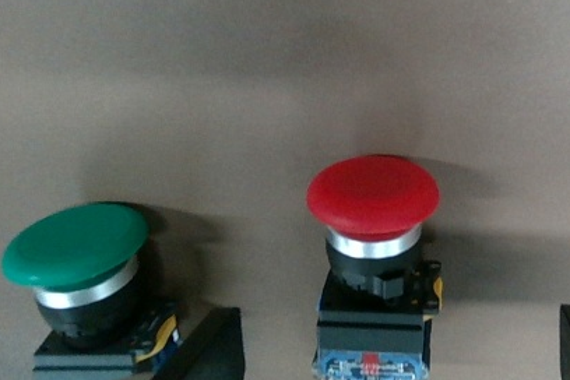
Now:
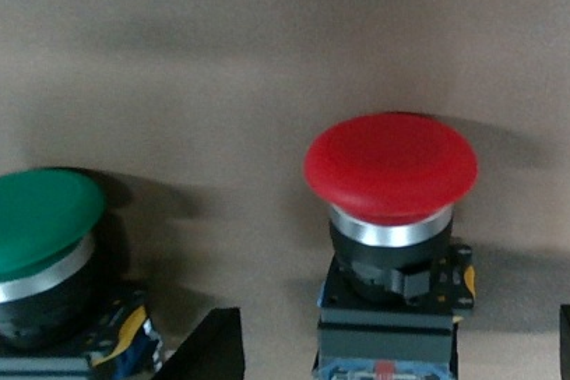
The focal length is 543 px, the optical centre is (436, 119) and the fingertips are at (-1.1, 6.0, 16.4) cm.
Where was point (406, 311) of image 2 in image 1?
[385, 311]
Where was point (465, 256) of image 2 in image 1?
[435, 269]
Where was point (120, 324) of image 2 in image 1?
[157, 329]
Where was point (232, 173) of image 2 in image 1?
[249, 205]
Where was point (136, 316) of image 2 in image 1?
[168, 323]
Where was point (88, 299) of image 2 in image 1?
[133, 308]
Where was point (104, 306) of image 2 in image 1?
[143, 315]
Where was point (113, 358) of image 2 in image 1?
[152, 356]
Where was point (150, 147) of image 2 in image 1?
[184, 185]
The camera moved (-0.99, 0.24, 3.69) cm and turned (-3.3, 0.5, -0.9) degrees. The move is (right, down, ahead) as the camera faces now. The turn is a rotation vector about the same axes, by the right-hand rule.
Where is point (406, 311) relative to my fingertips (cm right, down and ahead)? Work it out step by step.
Same point in image 1: (385, 311)
Lens distortion: small
With the camera's turn undone = (385, 311) rotated by (3.3, -0.5, 0.9) degrees = (378, 276)
Parallax in y = 276 − 311 = -35 px
Pixels from centre = 276 − 119 = 157 px
Depth = (focal length × move down − pixels from centre × move ahead) / parallax = (543 × 0.24 − 157 × 3.69) / (-35) = (130.32 − 579.33) / (-35) = -449.01 / (-35) = 12.8 cm
Right of the camera = (x − centre x) × depth / focal length = (406 − 436) × 12.8 / 543 = -0.7 cm
Down from the camera = (y − centre y) × depth / focal length = (311 − 119) × 12.8 / 543 = 4.5 cm
Offset = (right, down, depth) − fingertips = (-0.7, 4.5, 12.8) − (-1.1, 6.0, 16.4) = (0.4, -1.5, -3.6) cm
Between the fingers? no
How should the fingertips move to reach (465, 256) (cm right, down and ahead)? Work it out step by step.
Same point in image 1: (435, 269)
Lens distortion: small
With the camera's turn undone = (435, 269) rotated by (3.3, -0.5, 0.9) degrees = (428, 236)
Parallax in x = 428 − 465 = -37 px
Pixels from centre = 428 − 436 = -8 px
Depth = (focal length × move right − pixels from centre × move ahead) / parallax = (543 × (-0.99) − (-8) × 3.69) / (-37) = (-537.57 − (-29.52)) / (-37) = -508.05 / (-37) = 13.7 cm
Right of the camera = (x − centre x) × depth / focal length = (465 − 436) × 13.7 / 543 = 0.7 cm
Down from the camera = (y − centre y) × depth / focal length = (256 − 119) × 13.7 / 543 = 3.5 cm
Offset = (right, down, depth) − fingertips = (0.7, 3.5, 13.7) − (-1.1, 6.0, 16.4) = (1.8, -2.5, -2.7) cm
Between the fingers? no
